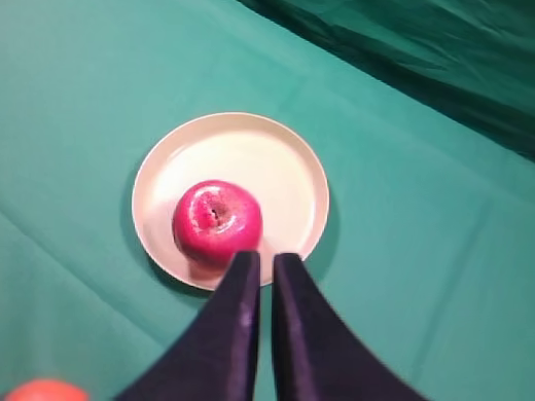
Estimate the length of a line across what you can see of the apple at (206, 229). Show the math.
Actual size ≈ 7.5 cm
Endpoints: (178, 248), (254, 198)
Apparent size = √((254 - 178)² + (248 - 198)²) = 91 px
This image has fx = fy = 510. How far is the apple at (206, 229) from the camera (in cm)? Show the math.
Distance = focal length × actual size / apparent size = 510 × 7.5 / 91 = 42.0 cm
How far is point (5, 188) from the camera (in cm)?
50.5
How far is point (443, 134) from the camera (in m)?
0.54
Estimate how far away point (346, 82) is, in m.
0.58
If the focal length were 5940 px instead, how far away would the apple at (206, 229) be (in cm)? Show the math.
Distance = focal length × actual size / apparent size = 5940 × 7.5 / 91 = 489.6 cm
